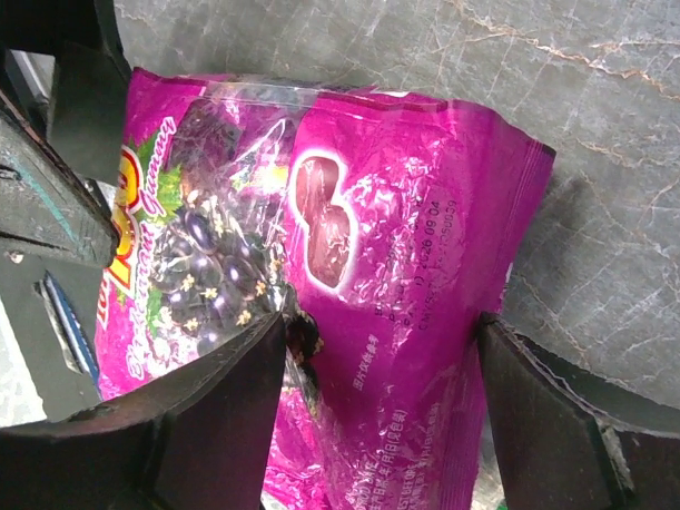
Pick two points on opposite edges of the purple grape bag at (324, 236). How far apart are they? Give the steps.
Real size ~ 13.4 cm
Opposite edges: (286, 504), (346, 89)
Size in pixels = sqrt((346 - 286)**2 + (504 - 89)**2) = 419 px
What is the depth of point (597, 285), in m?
0.163
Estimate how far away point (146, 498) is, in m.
0.063
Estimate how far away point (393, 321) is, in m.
0.122
